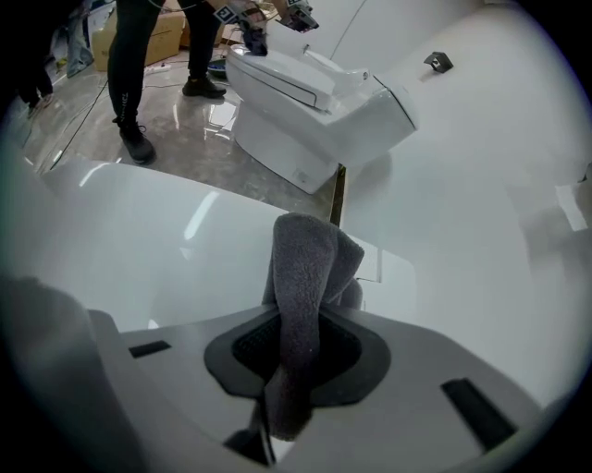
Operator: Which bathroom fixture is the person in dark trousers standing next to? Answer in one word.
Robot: Toilet
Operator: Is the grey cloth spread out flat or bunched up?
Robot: Bunched up
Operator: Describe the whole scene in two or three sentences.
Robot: A wide-angle view from a gripper shows a dark grey cloth held above a glossy white surface. Beyond it is a white toilet against a pale wall, with a person in dark trousers and black shoes standing beside it. Cardboard boxes and other clutter are in the background on a shiny floor.
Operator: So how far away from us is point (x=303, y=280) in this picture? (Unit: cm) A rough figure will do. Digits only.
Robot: 10
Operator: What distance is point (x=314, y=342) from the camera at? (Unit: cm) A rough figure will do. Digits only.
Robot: 8
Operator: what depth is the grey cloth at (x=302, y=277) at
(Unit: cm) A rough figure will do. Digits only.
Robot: 10
